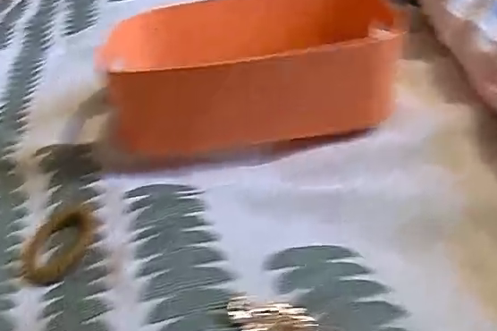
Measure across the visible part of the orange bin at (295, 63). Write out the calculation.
Physical size ≈ 18.6 cm
Edges: (108, 91), (401, 48)
Size in the image = √((401 − 108)² + (91 − 48)²) = 296 px
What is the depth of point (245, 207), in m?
0.320
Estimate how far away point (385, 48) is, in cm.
33.0
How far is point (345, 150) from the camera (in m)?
0.358
